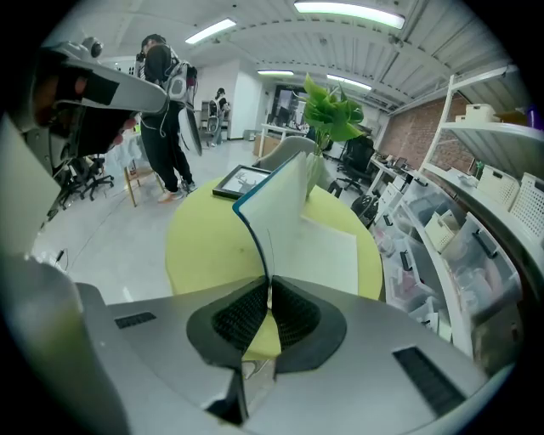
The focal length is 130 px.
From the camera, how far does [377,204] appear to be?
1227mm

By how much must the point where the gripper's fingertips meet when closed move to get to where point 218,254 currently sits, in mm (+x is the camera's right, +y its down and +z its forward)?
(-80, 13, 86)

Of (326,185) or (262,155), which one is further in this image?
(262,155)

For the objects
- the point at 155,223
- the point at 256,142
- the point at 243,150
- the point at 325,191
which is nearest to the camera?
the point at 325,191

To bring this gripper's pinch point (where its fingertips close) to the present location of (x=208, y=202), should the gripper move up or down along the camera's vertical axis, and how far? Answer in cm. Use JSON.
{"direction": "up", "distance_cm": 7.9}

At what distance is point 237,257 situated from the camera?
196mm

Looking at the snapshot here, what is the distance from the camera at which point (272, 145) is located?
266.6cm

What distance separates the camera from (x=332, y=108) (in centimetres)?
18.2

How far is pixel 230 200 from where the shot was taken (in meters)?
0.304

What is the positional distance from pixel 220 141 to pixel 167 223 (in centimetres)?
362.8

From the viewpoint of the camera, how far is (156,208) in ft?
3.448

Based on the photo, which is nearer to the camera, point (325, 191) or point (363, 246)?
point (363, 246)

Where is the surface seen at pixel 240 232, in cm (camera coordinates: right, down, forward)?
(-6.0, 3.5, 23.6)

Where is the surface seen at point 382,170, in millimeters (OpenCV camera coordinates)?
(1923, -754, 1732)

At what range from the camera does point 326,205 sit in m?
0.375

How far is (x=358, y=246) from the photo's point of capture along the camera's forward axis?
0.849 feet

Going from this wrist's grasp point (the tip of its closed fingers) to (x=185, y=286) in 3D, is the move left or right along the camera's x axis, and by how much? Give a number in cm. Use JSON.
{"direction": "left", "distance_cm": 11.2}

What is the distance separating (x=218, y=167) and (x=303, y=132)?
2596mm

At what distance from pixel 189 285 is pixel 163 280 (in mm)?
810

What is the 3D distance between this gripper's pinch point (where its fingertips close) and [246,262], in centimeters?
9.5

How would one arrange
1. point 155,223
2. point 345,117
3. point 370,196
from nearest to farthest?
point 345,117, point 155,223, point 370,196

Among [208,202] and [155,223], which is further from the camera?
[155,223]

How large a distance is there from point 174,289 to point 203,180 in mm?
1888

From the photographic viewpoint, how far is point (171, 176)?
1.141 m

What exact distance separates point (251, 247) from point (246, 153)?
3.347 metres

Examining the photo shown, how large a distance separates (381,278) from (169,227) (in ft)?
1.438

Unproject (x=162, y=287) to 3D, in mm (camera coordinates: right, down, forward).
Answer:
(-675, 458, 581)
